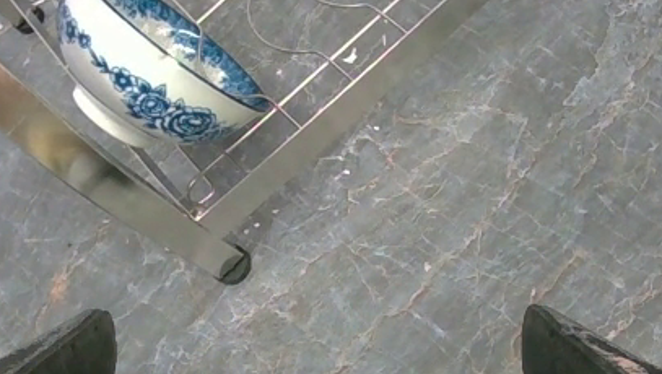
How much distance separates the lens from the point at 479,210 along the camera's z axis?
1.250ft

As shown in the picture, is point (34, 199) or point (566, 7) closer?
point (566, 7)

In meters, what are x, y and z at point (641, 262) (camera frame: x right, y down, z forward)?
(0.155, 0.038, 0.349)

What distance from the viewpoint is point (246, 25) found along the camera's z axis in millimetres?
468

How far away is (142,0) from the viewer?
1.313 ft

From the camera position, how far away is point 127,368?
0.40 meters

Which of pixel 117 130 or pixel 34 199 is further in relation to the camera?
pixel 34 199

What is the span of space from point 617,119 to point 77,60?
275 mm

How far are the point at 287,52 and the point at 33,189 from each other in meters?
0.19

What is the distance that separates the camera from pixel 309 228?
0.40 metres

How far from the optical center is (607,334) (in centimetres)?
34.1

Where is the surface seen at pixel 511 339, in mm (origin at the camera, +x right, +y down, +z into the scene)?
(91, 77, 352)

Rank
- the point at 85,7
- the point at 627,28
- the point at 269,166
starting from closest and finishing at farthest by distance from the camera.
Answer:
the point at 85,7 → the point at 269,166 → the point at 627,28

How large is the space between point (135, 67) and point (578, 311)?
9.49 inches

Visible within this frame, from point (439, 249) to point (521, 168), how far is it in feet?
0.21

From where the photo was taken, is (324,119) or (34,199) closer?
(324,119)

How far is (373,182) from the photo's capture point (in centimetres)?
40.3

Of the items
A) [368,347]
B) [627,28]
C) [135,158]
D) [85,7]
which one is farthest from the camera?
[135,158]

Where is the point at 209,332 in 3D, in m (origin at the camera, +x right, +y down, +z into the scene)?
(-0.070, 0.083, 0.396)

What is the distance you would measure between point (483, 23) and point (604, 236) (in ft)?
0.48

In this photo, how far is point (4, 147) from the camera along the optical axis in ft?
1.59

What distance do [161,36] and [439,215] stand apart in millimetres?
187

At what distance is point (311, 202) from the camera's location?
16.11 inches
